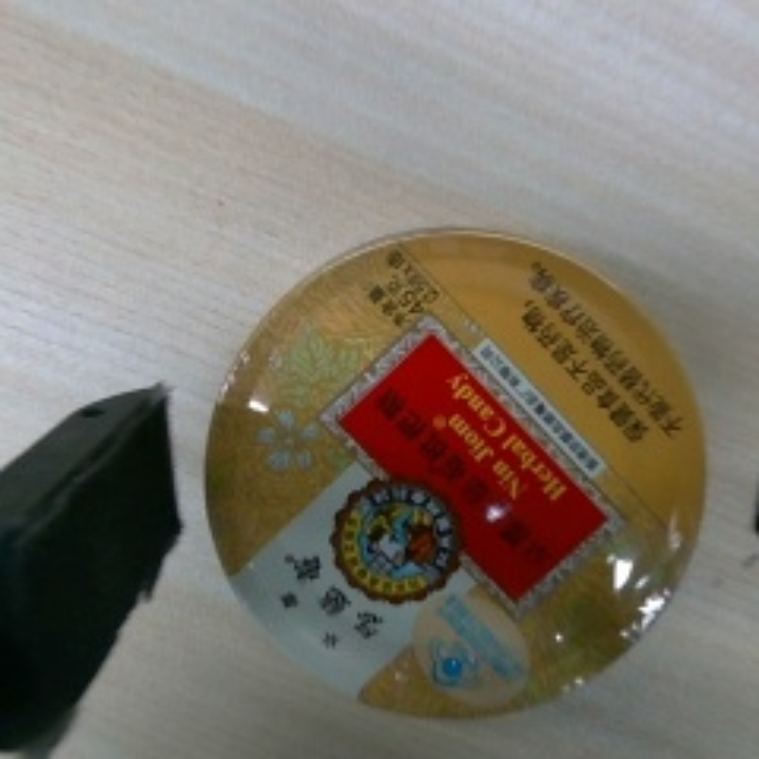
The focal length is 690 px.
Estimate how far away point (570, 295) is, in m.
0.093
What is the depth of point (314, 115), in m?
0.112
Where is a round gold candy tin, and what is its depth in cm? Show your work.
Position in the image: (453, 460)
Endpoints: (282, 645), (628, 299)
Span in pixels = sqrt((628 - 282)**2 + (645 - 299)**2) = 489 px
True span ~ 6.9 cm
Depth = focal length * true span / span in pixels = 690 * 6.9 / 489 = 9.7 cm
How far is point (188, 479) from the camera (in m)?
0.119
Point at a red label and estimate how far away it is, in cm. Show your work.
Position in the image: (431, 422)
Endpoints: (385, 378), (562, 559)
Span in pixels = sqrt((562 - 385)**2 + (559 - 378)**2) = 253 px
True span ~ 3.6 cm
Depth = focal length * true span / span in pixels = 690 * 3.6 / 253 = 9.8 cm
